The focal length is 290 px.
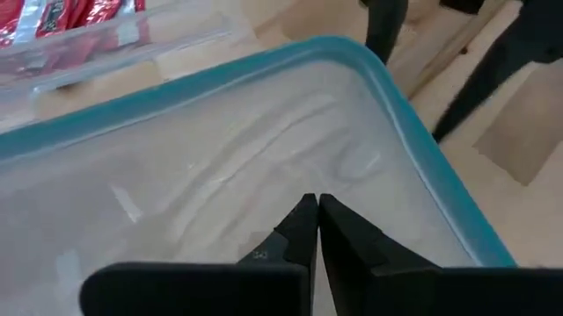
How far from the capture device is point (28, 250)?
157 mm

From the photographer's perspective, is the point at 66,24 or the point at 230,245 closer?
the point at 230,245

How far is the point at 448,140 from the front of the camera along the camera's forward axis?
0.570 ft

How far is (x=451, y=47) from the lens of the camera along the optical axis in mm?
195

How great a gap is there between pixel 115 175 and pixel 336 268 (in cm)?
15.3

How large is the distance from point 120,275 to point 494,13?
0.891ft

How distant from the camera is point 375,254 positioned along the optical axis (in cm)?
6.2

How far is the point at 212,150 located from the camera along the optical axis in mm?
178

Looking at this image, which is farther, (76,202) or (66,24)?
(66,24)

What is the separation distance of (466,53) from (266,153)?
0.504ft

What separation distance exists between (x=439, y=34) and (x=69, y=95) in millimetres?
255

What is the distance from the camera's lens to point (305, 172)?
6.96 inches

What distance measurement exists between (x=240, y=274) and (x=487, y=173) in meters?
0.183

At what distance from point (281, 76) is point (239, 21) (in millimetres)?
52

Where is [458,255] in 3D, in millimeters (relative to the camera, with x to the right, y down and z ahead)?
(98, 54, 158)

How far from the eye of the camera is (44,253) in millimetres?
157

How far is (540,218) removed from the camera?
15.9 centimetres

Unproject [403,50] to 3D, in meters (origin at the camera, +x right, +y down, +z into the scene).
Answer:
(0.082, -0.076, 0.194)

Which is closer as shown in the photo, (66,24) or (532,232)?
(532,232)

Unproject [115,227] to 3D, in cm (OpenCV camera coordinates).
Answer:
(-9.7, 3.9, 16.3)

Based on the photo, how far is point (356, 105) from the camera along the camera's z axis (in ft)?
0.622
